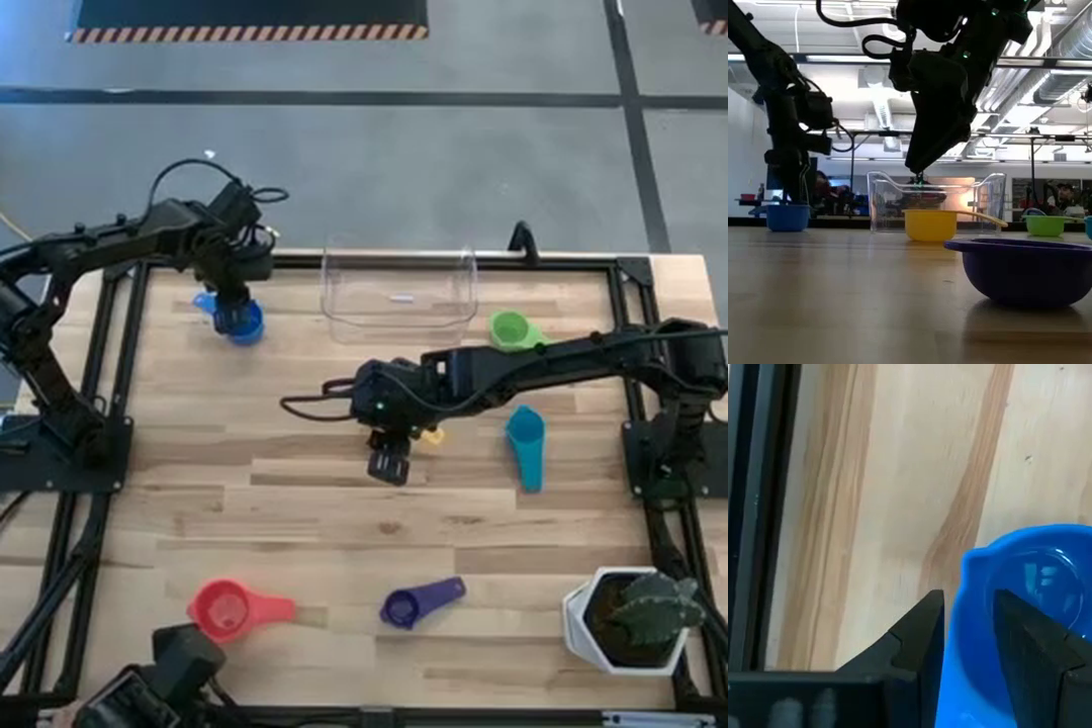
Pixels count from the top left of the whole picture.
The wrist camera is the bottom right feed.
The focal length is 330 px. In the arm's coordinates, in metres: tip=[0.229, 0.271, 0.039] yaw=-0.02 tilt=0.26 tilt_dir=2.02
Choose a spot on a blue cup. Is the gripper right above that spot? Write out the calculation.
Blue cup: pixel (1068, 607)
Going straight down, the gripper lands at: (973, 602)
Gap right in the image ≈ 0.042 m
Gap up in the image ≈ -0.011 m
Image right, in the arm's axes = (cos(yaw), sin(yaw)) = (cos(-0.02), sin(-0.02)) = (1.000, -0.020)
Image up, in the arm's axes = (-sin(yaw), cos(yaw)) = (0.020, 1.000)
Move = gap right × image right + gap up × image up = 0.042 × (1.000, -0.020) + (-0.011) × (0.020, 1.000) = (0.042, -0.012) m
Goal = tip + move = (0.229, 0.271) + (0.042, -0.012) = (0.271, 0.259) m
Distance to move = √(0.042² + (-0.012)²) = 0.044 m
Lined up (within 0.02 m)? 0.044 ≥ 0.02, so no
